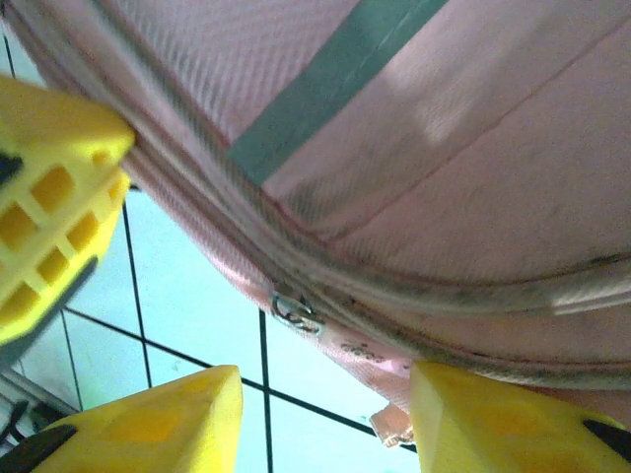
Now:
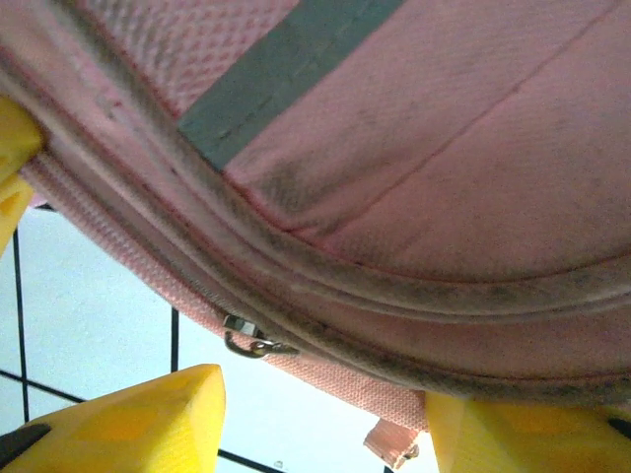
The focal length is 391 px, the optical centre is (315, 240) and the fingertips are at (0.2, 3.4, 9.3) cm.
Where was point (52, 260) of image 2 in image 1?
[156, 236]
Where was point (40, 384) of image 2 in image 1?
[157, 343]
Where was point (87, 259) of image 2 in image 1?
[182, 238]
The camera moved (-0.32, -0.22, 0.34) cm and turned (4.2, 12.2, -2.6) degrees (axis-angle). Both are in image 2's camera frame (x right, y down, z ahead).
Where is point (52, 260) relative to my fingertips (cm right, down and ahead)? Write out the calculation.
In image 1: (156, 236)
Lens distortion: small
Without the rotation = (156, 236) rotated by (-4.2, -12.2, 2.6) degrees = (47, 256)
Disparity in x = 47 - 52 = -5 px, too small to triangulate
Depth by eye: about 19.1 cm
Right of the camera: about -13.0 cm
Down from the camera: about 1.0 cm
Offset = (right, down, depth) - fingertips = (-13.0, 1.0, 19.1) - (0.2, 3.4, 9.3) = (-13.2, -2.4, 9.8) cm
Between the fingers? no
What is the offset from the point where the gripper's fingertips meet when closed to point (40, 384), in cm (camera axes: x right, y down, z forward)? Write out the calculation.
In image 1: (157, 343)
Lens distortion: small
Without the rotation = (157, 343) rotated by (-4.2, -12.2, 2.6) degrees = (38, 379)
Disparity in y = 379 - 384 = -5 px, too small to triangulate
Depth by eye: about 21.0 cm
Right of the camera: about -14.9 cm
Down from the camera: about 7.9 cm
Offset = (right, down, depth) - fingertips = (-14.9, 7.9, 21.0) - (0.2, 3.4, 9.3) = (-15.1, 4.5, 11.7) cm
Between the fingers? no
